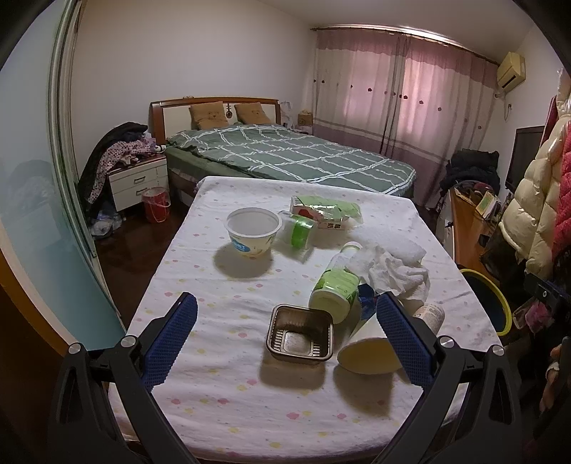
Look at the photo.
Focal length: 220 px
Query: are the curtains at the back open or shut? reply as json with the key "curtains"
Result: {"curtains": "shut"}
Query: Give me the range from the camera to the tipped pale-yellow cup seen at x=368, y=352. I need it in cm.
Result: 18.8
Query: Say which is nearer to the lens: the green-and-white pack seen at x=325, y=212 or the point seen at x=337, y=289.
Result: point seen at x=337, y=289
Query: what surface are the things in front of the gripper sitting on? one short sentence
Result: they're on a white table in a bedroom.
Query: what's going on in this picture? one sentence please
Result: a black gripper is reaching over some household items, including pale tubs, a shallow square tray and green-and-white packaging, with a room behind them.
